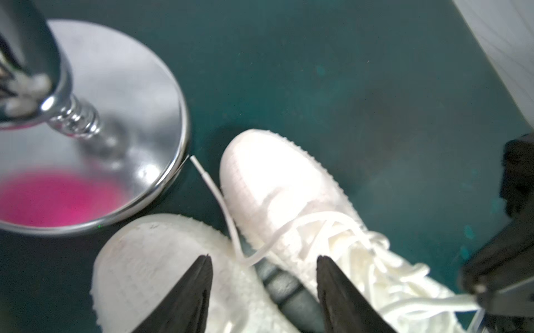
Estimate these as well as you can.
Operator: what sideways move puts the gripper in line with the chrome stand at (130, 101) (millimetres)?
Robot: Close to 97 mm left.
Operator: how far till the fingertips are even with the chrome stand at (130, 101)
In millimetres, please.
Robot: Something like 77 mm.
